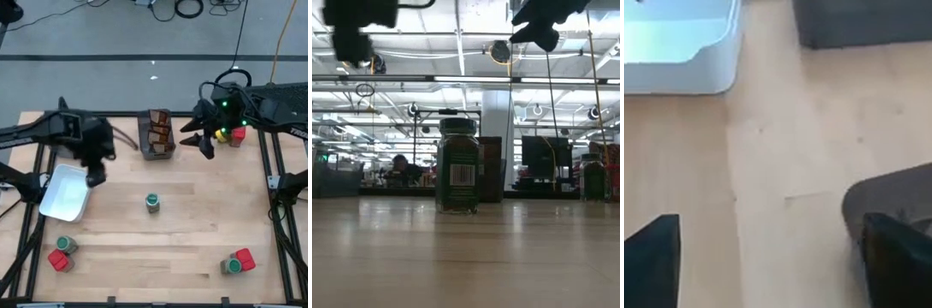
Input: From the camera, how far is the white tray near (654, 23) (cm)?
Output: 61.3 cm
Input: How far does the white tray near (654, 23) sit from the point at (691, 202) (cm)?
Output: 27.7 cm
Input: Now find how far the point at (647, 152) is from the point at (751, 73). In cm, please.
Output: 15.0 cm
